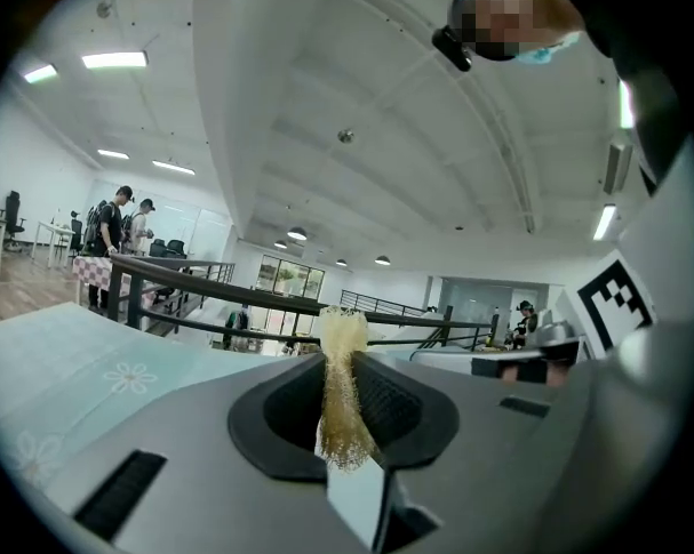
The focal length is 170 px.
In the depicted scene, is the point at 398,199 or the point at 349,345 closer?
the point at 349,345

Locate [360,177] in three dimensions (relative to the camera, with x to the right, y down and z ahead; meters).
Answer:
(0.309, -2.148, 3.395)

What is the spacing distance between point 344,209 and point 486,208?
3.681 metres

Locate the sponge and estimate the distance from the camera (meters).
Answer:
(342, 385), 0.101 meters

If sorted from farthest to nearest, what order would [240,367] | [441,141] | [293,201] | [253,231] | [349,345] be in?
[253,231] > [293,201] > [441,141] > [240,367] > [349,345]

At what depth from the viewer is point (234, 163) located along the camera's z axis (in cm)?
163.4

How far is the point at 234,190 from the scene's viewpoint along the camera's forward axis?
216.3 centimetres

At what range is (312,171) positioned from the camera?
339.7 centimetres

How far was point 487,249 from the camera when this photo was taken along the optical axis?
401.5 cm

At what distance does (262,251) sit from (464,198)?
240.59 inches

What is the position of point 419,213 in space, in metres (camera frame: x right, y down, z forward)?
(1.969, -1.732, 4.340)

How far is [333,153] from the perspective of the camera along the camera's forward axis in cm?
283.2

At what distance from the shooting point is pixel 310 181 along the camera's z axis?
12.210 feet

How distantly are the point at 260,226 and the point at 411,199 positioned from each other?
16.123 ft

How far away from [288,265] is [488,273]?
6234 mm

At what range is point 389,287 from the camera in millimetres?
6056

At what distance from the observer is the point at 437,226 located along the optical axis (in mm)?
4801

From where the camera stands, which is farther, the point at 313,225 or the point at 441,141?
the point at 313,225
